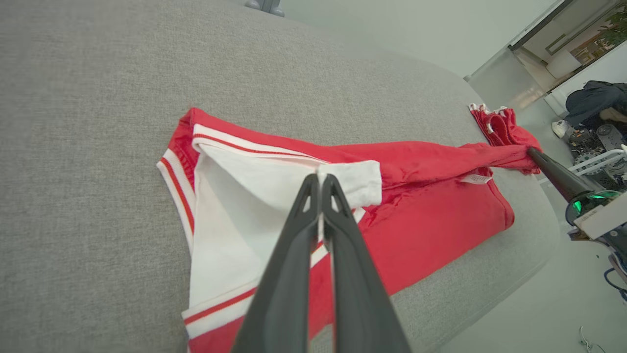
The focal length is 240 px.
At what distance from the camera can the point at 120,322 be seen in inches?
5.29

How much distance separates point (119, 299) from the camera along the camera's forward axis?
138 mm

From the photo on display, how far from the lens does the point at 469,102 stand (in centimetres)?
53.6

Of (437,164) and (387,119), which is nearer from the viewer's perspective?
(437,164)

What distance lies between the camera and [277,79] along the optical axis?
278 mm

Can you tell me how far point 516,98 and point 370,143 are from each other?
3041mm

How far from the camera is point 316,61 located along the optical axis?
13.18 inches

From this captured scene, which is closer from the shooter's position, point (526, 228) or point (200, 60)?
point (200, 60)

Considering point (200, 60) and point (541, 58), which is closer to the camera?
point (200, 60)

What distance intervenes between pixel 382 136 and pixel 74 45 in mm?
327

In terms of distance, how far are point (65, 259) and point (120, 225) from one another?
33 mm

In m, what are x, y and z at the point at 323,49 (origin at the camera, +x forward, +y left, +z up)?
(0.360, -0.015, 0.181)

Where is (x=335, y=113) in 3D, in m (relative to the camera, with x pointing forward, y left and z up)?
(0.293, -0.028, 0.068)

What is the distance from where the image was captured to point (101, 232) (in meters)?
0.146

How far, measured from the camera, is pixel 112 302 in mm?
136

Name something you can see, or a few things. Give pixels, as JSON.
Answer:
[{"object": "white sleeve", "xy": [352, 178]}]

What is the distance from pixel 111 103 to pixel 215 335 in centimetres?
18.9

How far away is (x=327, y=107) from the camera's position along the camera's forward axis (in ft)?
0.957
